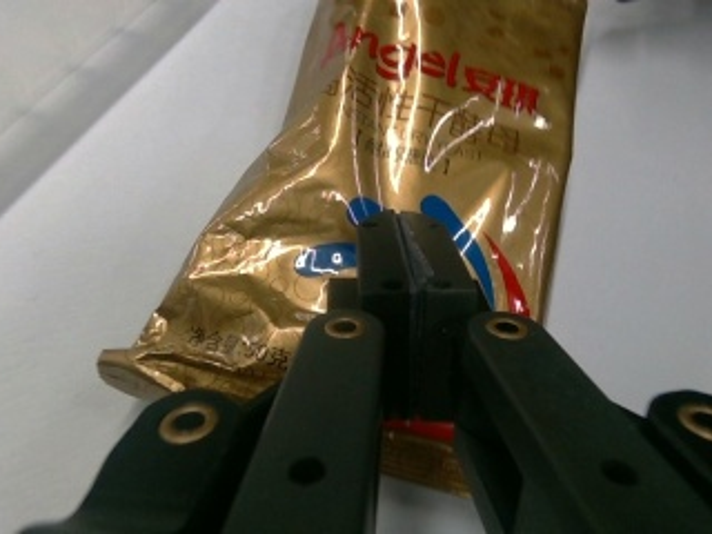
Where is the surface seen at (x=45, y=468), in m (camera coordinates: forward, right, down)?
(0.109, -0.070, 0.045)

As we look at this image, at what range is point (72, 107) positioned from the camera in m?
0.170

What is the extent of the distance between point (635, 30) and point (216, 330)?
0.694ft

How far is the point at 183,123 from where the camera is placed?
0.549 ft

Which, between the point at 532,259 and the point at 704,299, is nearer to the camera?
the point at 532,259

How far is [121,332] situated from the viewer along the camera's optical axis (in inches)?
4.98

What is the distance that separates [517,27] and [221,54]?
0.111 metres

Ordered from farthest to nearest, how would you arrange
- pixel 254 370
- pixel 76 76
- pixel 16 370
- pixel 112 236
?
pixel 76 76 > pixel 112 236 > pixel 16 370 > pixel 254 370

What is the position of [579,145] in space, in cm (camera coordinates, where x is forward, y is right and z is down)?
(16.5, 7.8, -4.2)

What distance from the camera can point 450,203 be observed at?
111 mm

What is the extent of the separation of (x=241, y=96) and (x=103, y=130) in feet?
0.157

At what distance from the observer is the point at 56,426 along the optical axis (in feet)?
0.373

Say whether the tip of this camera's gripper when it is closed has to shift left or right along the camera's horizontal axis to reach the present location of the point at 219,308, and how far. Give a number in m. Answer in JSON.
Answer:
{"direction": "left", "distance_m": 0.040}

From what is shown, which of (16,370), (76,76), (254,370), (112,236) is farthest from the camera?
(76,76)

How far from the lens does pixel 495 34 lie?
132 millimetres

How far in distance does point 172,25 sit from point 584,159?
0.167 metres

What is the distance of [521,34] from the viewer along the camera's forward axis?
5.37 inches

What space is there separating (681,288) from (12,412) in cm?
17.9

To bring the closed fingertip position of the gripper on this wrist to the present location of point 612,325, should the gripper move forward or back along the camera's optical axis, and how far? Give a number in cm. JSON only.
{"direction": "forward", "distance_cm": 1.8}

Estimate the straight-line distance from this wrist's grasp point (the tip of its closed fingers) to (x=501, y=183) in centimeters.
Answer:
3.2

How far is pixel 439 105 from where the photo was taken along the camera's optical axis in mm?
119

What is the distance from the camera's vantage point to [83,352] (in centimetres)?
12.3

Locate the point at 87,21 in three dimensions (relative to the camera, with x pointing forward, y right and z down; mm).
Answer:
(172, -95, -88)

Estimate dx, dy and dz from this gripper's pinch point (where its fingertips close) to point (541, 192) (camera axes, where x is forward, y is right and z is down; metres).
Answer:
(0.007, 0.034, -0.021)

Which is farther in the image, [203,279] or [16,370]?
[16,370]

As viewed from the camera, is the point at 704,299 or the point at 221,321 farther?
the point at 704,299

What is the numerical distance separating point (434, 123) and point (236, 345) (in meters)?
0.069
